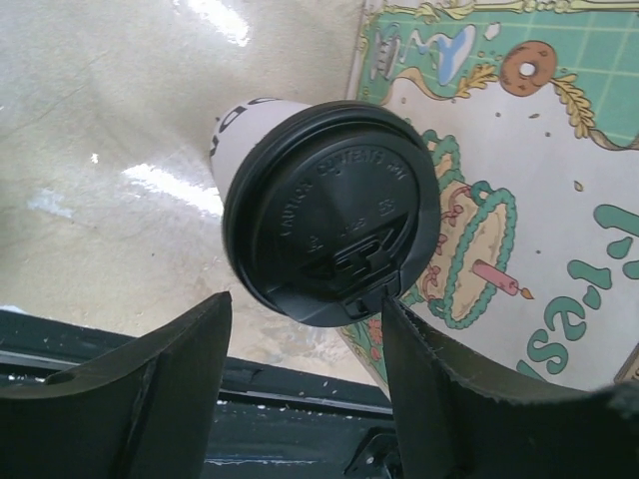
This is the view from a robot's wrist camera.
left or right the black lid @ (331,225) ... right
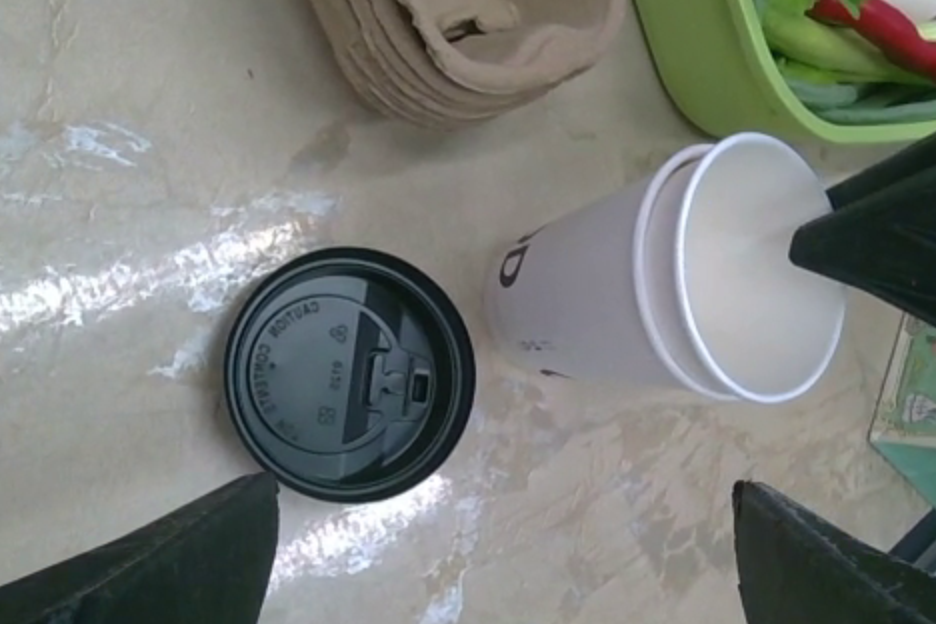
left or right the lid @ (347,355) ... left
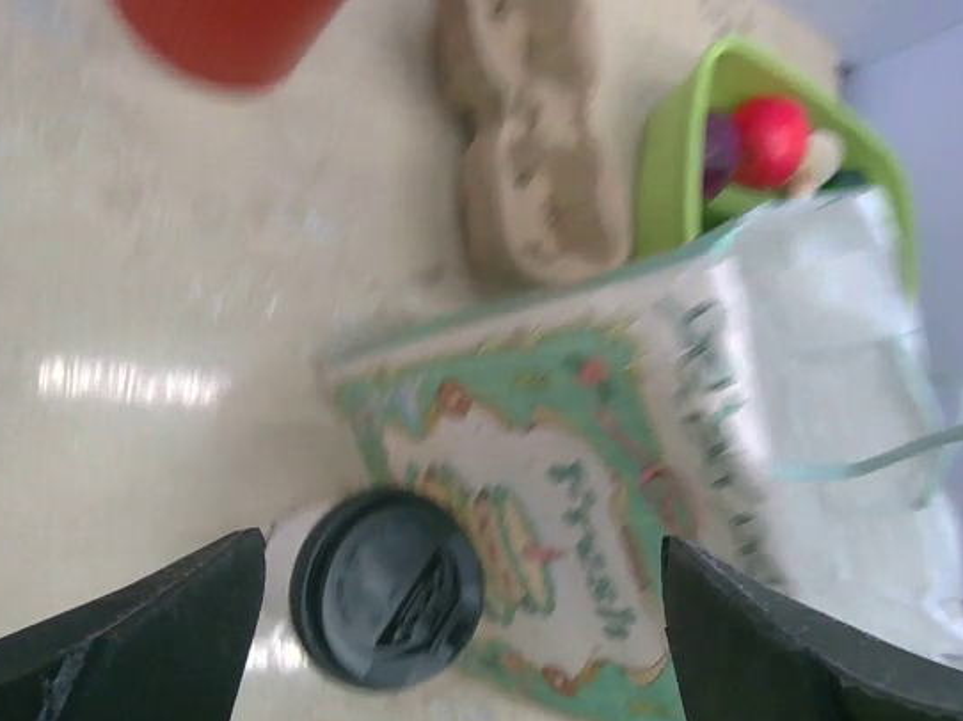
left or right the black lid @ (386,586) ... left
